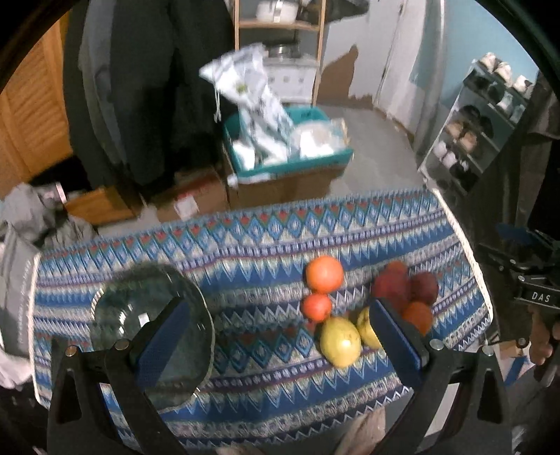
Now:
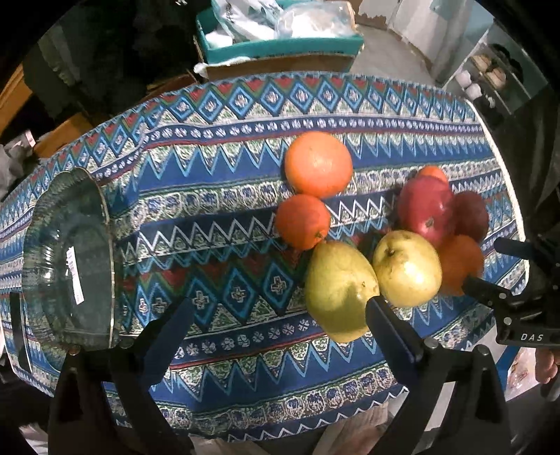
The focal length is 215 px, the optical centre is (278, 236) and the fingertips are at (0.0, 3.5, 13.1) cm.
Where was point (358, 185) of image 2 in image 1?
[348, 281]
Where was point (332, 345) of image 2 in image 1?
[337, 374]
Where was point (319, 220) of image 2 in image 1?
[326, 306]
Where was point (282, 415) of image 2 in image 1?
[310, 419]
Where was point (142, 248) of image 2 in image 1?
[224, 322]
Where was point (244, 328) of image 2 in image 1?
[287, 366]
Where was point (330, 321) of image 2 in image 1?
[335, 360]
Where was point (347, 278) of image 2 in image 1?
[342, 334]
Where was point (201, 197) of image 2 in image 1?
[259, 294]
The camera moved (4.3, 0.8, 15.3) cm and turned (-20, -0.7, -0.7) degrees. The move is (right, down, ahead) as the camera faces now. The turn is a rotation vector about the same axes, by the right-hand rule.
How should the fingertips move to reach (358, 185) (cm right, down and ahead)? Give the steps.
In image 1: (348, 281)
Lens distortion: too large to triangulate
Estimated depth: about 21.7 cm
Right of the camera: about 8.6 cm
Down from the camera: about -5.5 cm
Offset = (right, down, depth) - fingertips = (8.6, -5.5, 21.7) - (0.0, 3.5, 13.1) = (8.6, -9.0, 8.6) cm
If I closed now, would that point be between the fingertips? no
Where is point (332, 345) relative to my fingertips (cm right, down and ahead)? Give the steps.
In image 1: (337, 374)
Lens distortion: too large to triangulate
Estimated depth: about 17.4 cm
Right of the camera: about 4.9 cm
Down from the camera: about 10.0 cm
Offset = (right, down, depth) - fingertips = (4.9, 10.0, 17.4) - (0.0, 3.5, 13.1) = (4.9, 6.5, 4.3) cm
If I closed now, would that point be between the fingertips? no
